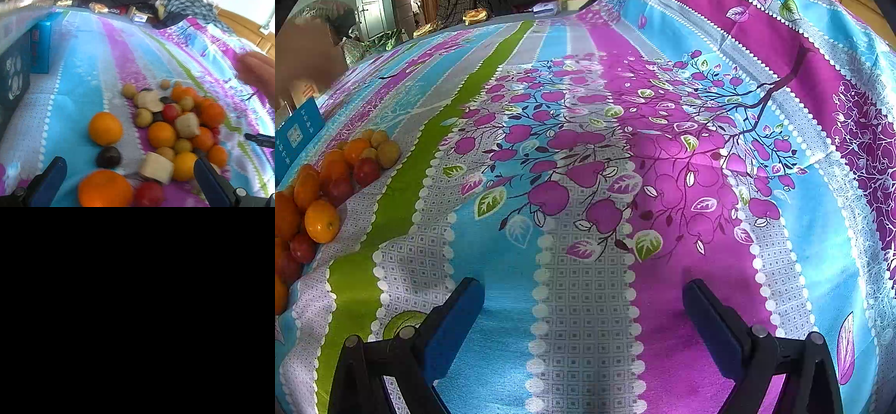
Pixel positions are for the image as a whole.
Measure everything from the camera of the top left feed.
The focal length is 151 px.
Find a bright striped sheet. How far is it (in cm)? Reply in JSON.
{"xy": [81, 79], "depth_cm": 23.3}
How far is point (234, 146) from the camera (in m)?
0.236
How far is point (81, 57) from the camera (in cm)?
29.1
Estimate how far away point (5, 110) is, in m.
0.111
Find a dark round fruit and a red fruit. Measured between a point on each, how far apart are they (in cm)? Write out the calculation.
Dark round fruit: pixel (108, 156), depth ≈ 13.8 cm
Red fruit: pixel (149, 195), depth ≈ 12.2 cm
Offset across the image ≈ 5.0 cm
Depth offset = 13.8 - 12.2 = 1.6 cm
Total distance = √(offset across the image² + depth offset²) = √(5.0² + 1.6²) = 5.2 cm
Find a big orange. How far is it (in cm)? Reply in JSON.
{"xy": [105, 193], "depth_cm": 9.9}
